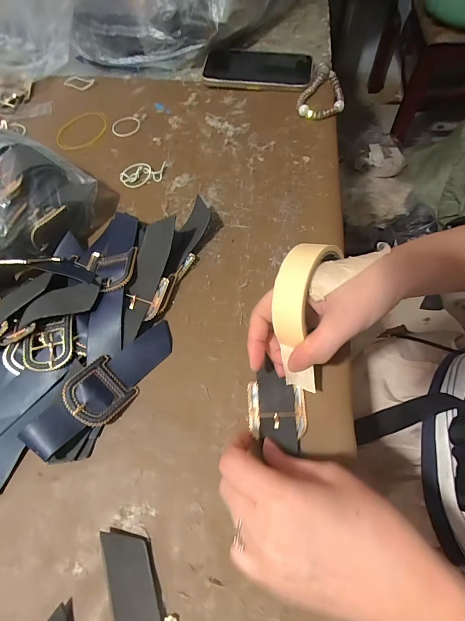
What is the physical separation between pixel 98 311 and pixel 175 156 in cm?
23.6

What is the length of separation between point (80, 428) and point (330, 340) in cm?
21.3

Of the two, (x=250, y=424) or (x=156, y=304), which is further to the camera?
(x=156, y=304)

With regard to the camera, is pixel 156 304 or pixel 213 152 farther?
pixel 213 152

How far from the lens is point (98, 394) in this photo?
0.952 feet

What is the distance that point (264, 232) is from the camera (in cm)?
37.7

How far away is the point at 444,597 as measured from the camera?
170mm

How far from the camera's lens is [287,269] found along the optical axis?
26.8 cm

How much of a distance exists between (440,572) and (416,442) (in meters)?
0.235

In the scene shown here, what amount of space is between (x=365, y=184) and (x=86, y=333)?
115.6cm

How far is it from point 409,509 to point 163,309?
1.054 feet

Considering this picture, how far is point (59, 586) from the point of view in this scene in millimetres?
244

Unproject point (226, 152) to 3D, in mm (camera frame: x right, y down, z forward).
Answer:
(-8, -205, 439)

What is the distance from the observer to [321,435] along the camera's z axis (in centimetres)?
28.3

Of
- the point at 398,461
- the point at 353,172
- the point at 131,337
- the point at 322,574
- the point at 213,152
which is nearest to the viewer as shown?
the point at 322,574

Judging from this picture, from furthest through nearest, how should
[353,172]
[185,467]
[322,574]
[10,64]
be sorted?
[353,172] > [10,64] > [185,467] > [322,574]

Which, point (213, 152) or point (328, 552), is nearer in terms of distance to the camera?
point (328, 552)

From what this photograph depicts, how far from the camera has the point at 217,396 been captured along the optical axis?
0.984 feet

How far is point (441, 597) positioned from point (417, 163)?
4.255ft

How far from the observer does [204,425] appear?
291mm

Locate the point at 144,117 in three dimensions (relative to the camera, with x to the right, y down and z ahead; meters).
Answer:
(-0.125, -0.275, 0.484)

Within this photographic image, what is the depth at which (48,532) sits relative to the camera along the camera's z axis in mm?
263

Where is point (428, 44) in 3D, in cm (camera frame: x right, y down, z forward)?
(55.2, -74.8, 95.7)
